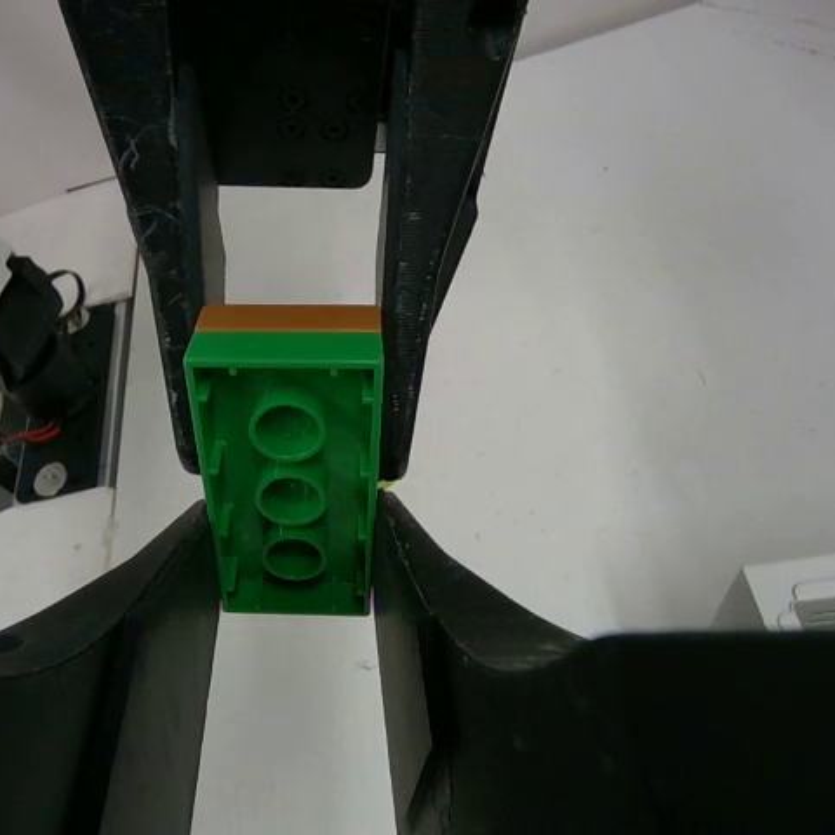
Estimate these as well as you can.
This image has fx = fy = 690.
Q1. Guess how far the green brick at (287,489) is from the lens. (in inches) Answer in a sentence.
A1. The green brick at (287,489) appears at a camera distance of 5.3in.

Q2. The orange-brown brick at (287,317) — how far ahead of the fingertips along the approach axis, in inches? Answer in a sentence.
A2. Looking down the gripper's axis, the fingertips are behind the orange-brown brick at (287,317) by 0.4in.

